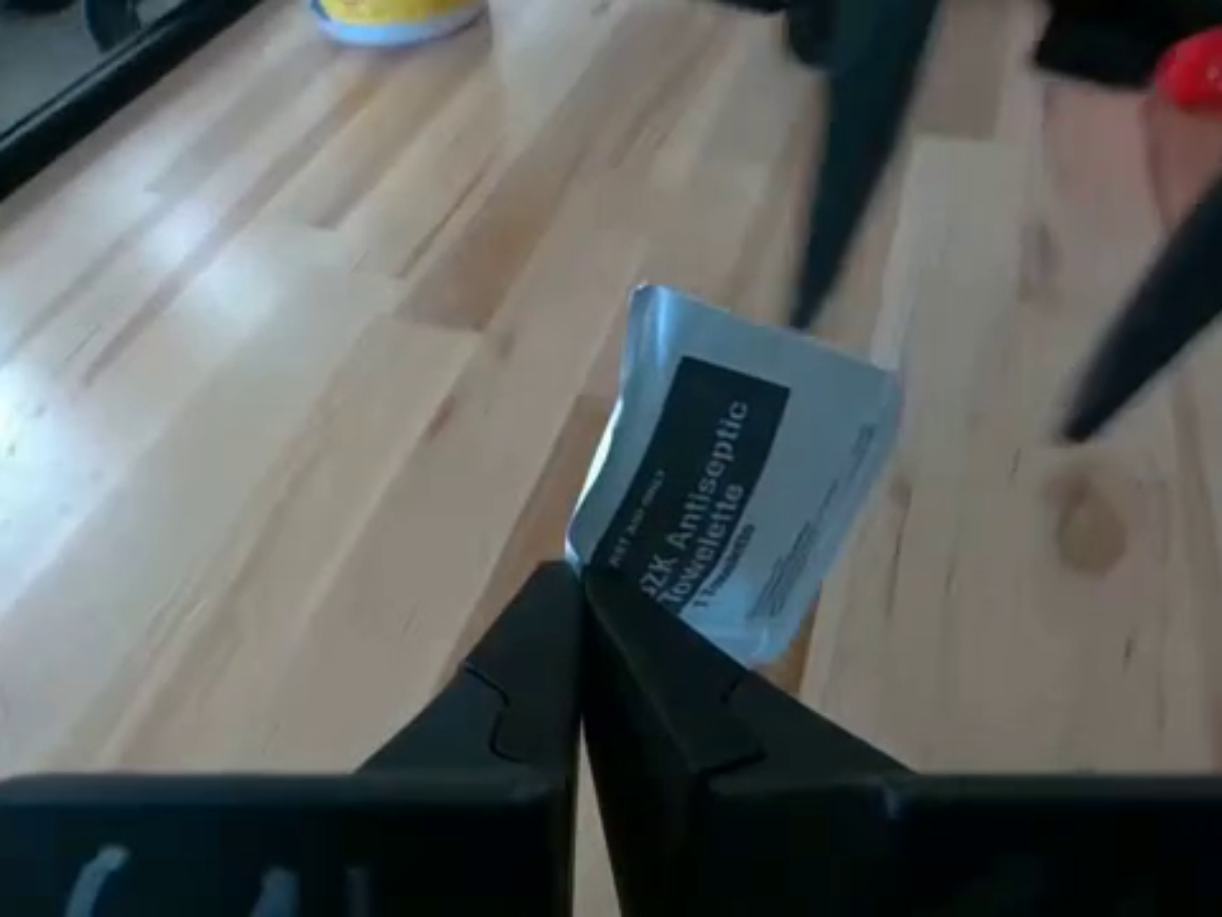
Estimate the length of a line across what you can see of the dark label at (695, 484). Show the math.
True size ~ 1.6 cm
Endpoints: (641, 459), (743, 506)
Size in pixels = sqrt((743 - 641)**2 + (506 - 459)**2) = 112 px
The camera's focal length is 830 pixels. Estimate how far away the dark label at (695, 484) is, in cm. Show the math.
Distance from the camera = focal length * true size / size in pixels = 830 * 1.6 / 112 = 11.9 cm
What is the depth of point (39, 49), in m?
2.767
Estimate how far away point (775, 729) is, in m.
0.064
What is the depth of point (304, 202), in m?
0.374
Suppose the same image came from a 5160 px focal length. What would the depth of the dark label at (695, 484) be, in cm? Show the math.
Distance from the camera = focal length * true size / size in pixels = 5160 * 1.6 / 112 = 73.7 cm
